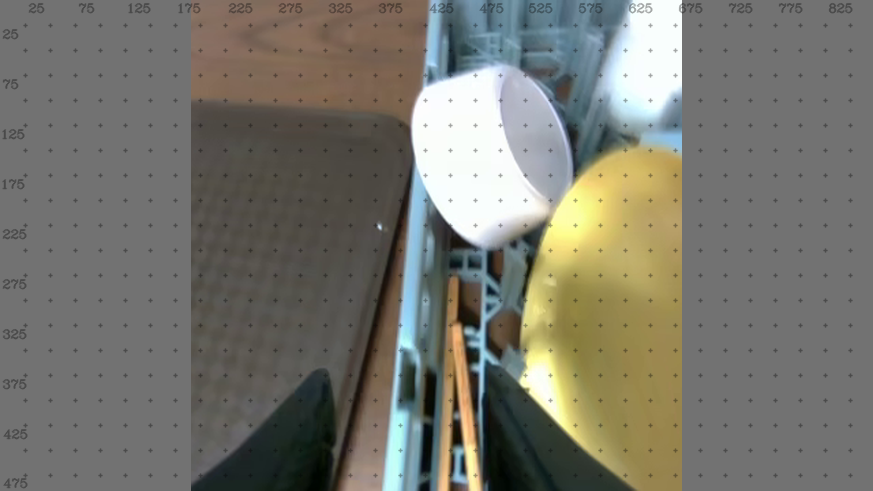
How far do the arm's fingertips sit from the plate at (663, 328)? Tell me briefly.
I estimate 14.5cm.
